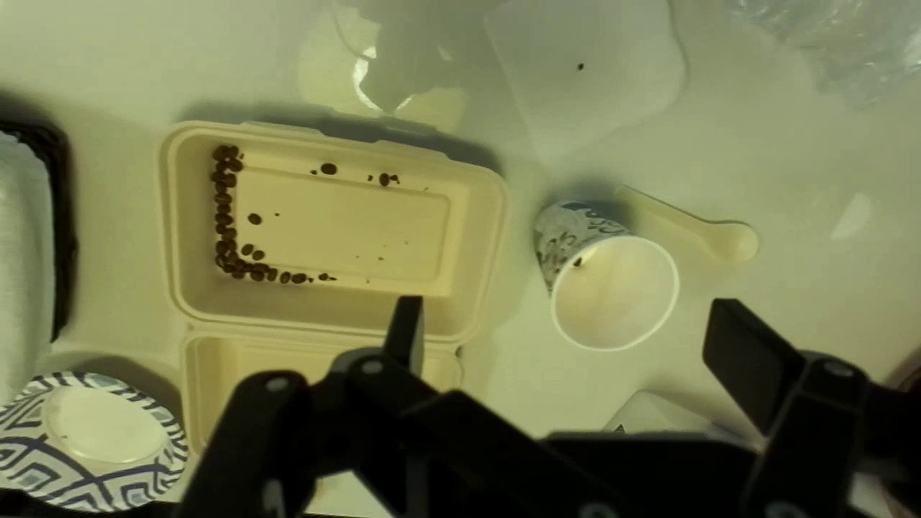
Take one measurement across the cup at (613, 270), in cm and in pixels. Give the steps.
True span ~ 8.3 cm
Edges: (547, 287), (670, 256)
Apparent span = sqrt((670 - 547)**2 + (287 - 256)**2) = 127 px
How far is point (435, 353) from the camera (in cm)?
44.1
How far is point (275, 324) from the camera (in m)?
0.411
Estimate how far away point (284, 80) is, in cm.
37.4
